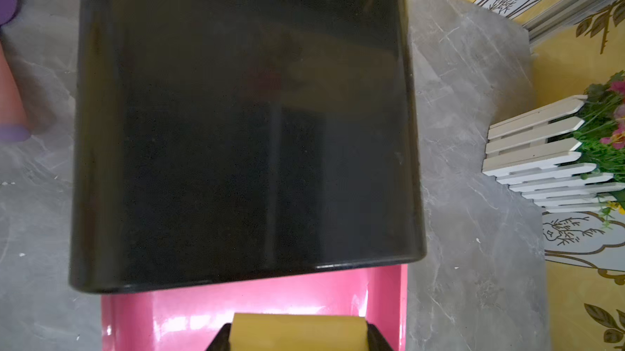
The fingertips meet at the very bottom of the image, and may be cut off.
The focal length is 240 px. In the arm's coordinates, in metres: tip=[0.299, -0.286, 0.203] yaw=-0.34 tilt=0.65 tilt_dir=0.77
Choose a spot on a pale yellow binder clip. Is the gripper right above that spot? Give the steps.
Pale yellow binder clip: pixel (299, 350)
Going straight down, the gripper lands at: (293, 336)
Offset right in the picture ≈ -0.005 m (measured parallel to the ground, though from here the point appears right of the landing spot)
Offset up in the picture ≈ 0.005 m (measured parallel to the ground, though from here the point appears below the landing spot)
Picture right, in the arm's axes = (cos(yaw), sin(yaw)) = (cos(-0.34), sin(-0.34)) = (0.943, -0.333)
Picture up, in the arm's axes = (-sin(yaw), cos(yaw)) = (0.333, 0.943)
Move = offset right × picture right + offset up × picture up = -0.005 × (0.943, -0.333) + 0.005 × (0.333, 0.943) = (-0.003, 0.006) m
Goal = tip + move = (0.299, -0.286) + (-0.003, 0.006) = (0.296, -0.280) m
Length of the move = √((-0.003)² + 0.006²) = 0.007 m
Lined up (within 0.02 m)? 0.007 < 0.02, so yes
